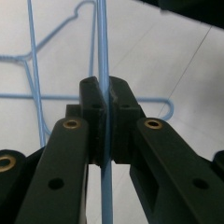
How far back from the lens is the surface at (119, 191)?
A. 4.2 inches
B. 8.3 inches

B

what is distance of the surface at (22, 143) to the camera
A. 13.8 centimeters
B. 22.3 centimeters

B

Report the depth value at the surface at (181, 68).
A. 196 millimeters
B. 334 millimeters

B

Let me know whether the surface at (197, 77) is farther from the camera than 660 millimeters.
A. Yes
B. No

B

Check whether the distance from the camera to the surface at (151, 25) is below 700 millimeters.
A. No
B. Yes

B

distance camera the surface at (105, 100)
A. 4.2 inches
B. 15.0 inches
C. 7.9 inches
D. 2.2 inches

A

